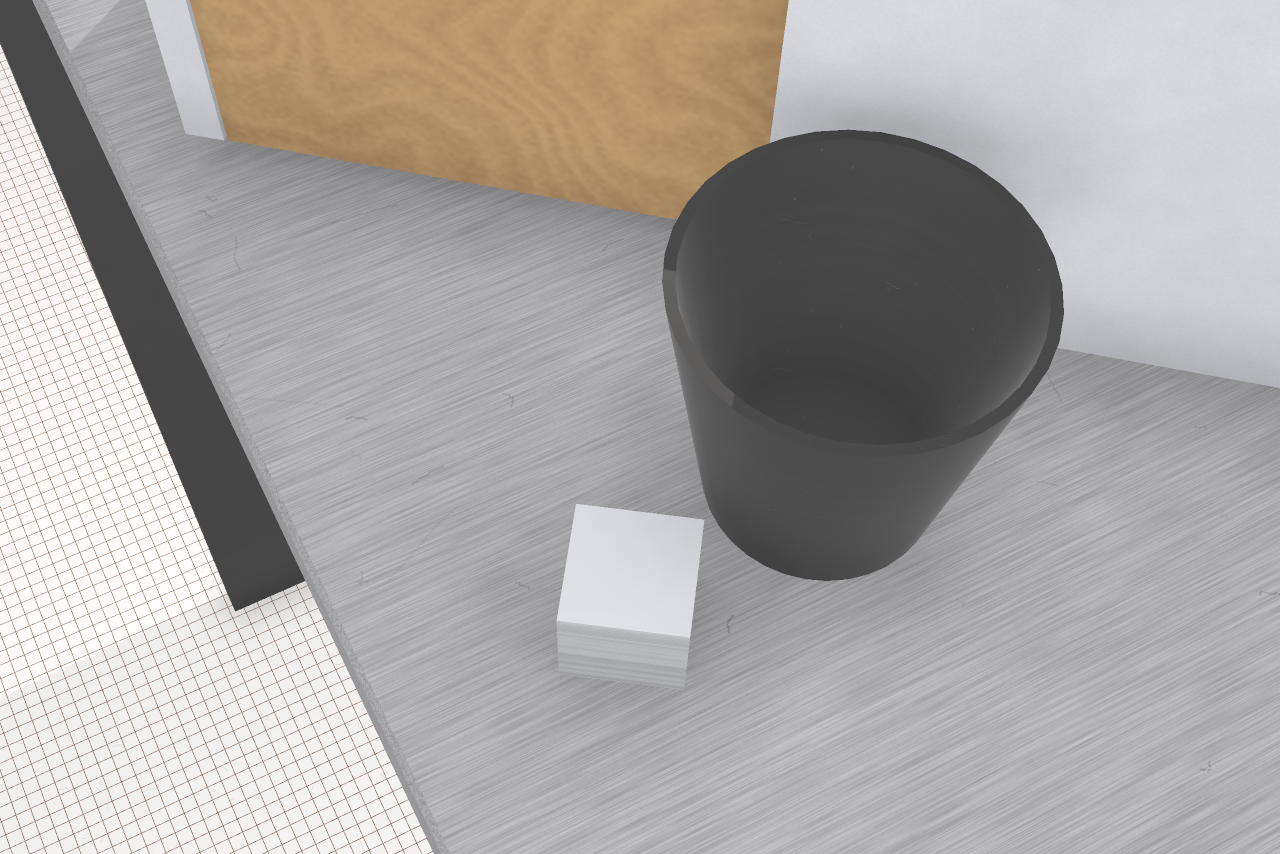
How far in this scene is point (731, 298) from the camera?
441 mm

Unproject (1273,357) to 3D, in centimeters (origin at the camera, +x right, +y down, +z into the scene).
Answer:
(17.5, -1.9, 47.6)

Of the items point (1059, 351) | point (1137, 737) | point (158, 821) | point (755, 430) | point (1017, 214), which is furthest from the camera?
point (158, 821)

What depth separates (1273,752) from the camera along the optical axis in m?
0.431

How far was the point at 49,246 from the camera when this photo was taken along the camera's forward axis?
166.6 cm

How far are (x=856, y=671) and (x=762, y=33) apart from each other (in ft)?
0.533

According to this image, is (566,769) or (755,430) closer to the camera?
(755,430)

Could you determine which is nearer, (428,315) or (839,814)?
(839,814)

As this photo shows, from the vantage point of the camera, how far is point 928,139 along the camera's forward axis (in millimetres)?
431

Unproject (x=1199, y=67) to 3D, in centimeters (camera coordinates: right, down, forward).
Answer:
(12.7, -8.2, 39.3)

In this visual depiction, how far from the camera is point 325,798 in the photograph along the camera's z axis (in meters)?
1.389

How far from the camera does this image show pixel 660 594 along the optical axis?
414 millimetres

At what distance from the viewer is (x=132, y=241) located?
1.051 metres

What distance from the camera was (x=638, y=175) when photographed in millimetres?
489

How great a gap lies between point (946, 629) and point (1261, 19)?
167 millimetres

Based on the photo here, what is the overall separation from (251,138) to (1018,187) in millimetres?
224

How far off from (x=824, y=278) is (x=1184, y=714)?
0.143 m

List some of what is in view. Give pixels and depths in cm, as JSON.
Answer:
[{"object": "block", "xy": [628, 596], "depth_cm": 41.3}]
